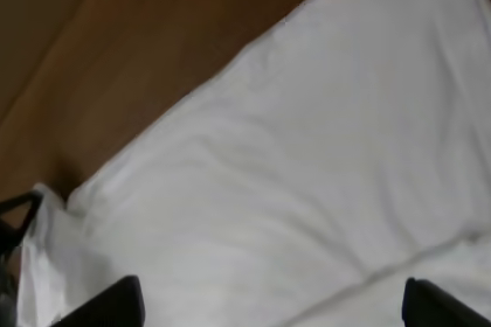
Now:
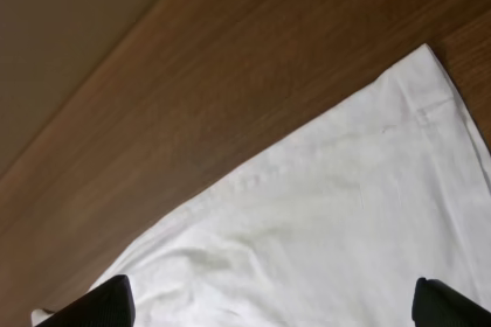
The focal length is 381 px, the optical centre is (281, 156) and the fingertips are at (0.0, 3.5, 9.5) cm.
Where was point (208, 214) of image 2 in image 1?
[221, 97]
